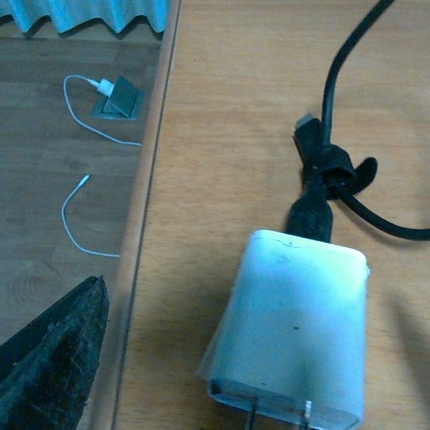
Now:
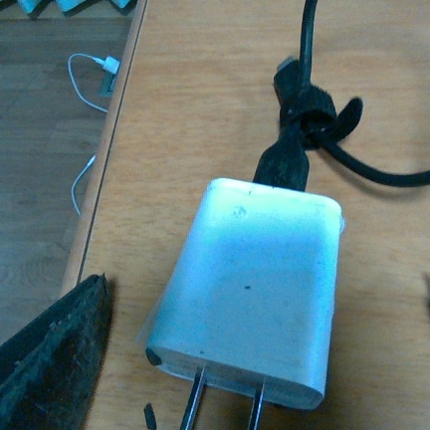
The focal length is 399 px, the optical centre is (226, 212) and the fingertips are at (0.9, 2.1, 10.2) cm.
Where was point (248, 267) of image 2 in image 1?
[295, 310]
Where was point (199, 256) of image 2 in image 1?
[251, 299]
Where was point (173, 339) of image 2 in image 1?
[236, 372]
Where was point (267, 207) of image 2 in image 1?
[306, 257]
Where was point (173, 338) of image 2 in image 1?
[236, 372]
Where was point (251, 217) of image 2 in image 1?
[293, 266]
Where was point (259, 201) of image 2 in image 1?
[299, 252]
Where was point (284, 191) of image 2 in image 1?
[319, 243]
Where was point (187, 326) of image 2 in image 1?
[248, 361]
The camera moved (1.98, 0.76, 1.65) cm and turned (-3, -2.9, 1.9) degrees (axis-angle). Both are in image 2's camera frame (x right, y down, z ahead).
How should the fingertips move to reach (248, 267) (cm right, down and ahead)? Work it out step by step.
In image 1: (295, 310)
Lens distortion: small
With the camera's turn undone = (295, 310) rotated by (3, 2.9, -1.9) degrees = (318, 286)
Disparity in x = 318 - 248 = 70 px
Pixels from centre = 318 - 226 = 92 px
Depth = (focal length * move right - pixels from centre * move ahead) / disparity = (399 * 1.98 - 92 * 1.65) / 70 = (790.02 - 151.8) / 70 = 638.22 / 70 = 9.1 cm
Right of the camera = (x - centre x) * depth / focal length = (248 - 226) * 9.1 / 399 = 0.5 cm
Down from the camera = (y - centre y) * depth / focal length = (267 - 212) * 9.1 / 399 = 1.3 cm
From the fingertips = (right, down, depth) - fingertips = (0.5, 1.3, 9.1) - (0.9, 2.1, 10.2) = (-0.4, -0.8, -1.1) cm
If I closed now, would that point be between the fingertips? maybe
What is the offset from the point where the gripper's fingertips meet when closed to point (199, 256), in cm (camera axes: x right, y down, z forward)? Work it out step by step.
In image 1: (251, 299)
Lens distortion: small
With the camera's turn undone = (251, 299) rotated by (3, 2.9, -1.9) degrees = (274, 276)
Disparity in x = 274 - 199 = 75 px
Pixels from centre = 274 - 226 = 48 px
Depth = (focal length * move right - pixels from centre * move ahead) / disparity = (399 * 1.98 - 48 * 1.65) / 75 = (790.02 - 79.2) / 75 = 710.82 / 75 = 9.5 cm
Right of the camera = (x - centre x) * depth / focal length = (199 - 226) * 9.5 / 399 = -0.6 cm
Down from the camera = (y - centre y) * depth / focal length = (256 - 212) * 9.5 / 399 = 1.0 cm
From the fingertips = (right, down, depth) - fingertips = (-0.6, 1.0, 9.5) - (0.9, 2.1, 10.2) = (-1.5, -1.1, -0.7) cm
If I closed now, would that point be between the fingertips? maybe
